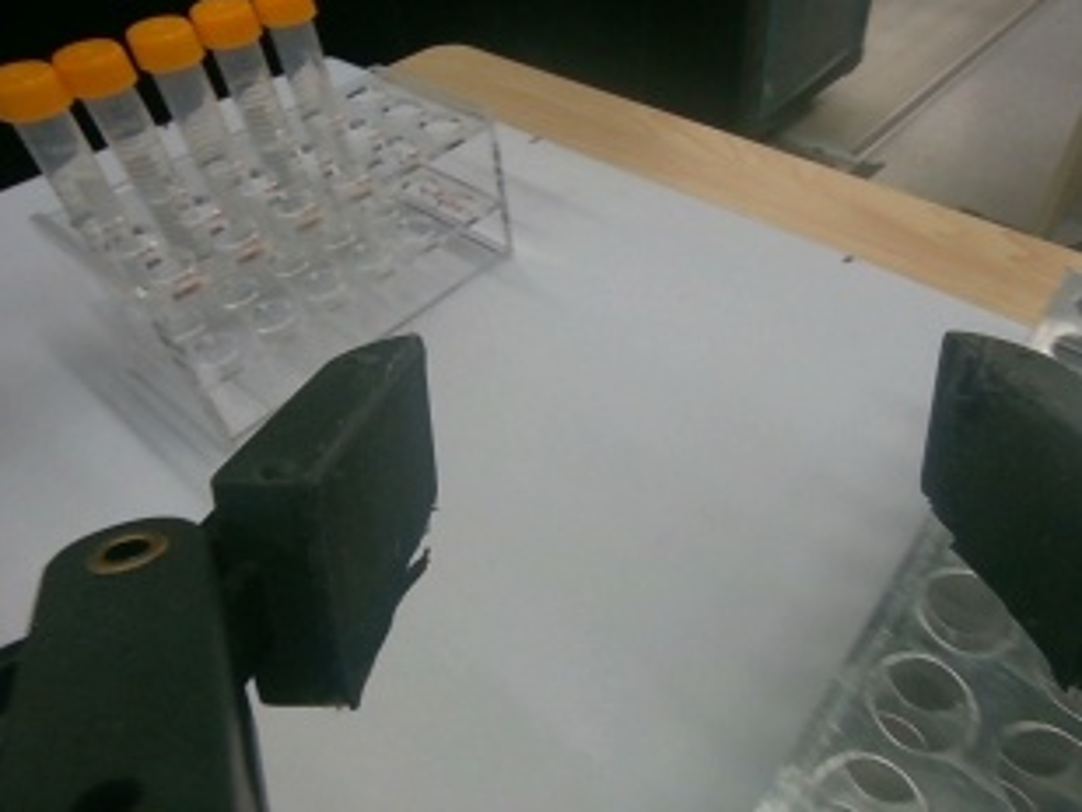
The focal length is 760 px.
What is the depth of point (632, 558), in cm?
24.9
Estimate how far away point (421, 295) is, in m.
0.343
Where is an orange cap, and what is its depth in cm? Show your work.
Position in the image: (26, 92)
Edge pixels: (11, 64), (39, 120)
Size in the image = sqrt((39 - 11)^2 + (120 - 64)^2) = 63 px
Actual size: about 1.8 cm
Distance from the camera = focal length * actual size / size in the image = 760 * 1.8 / 63 = 21.7 cm
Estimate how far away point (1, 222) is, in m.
0.398
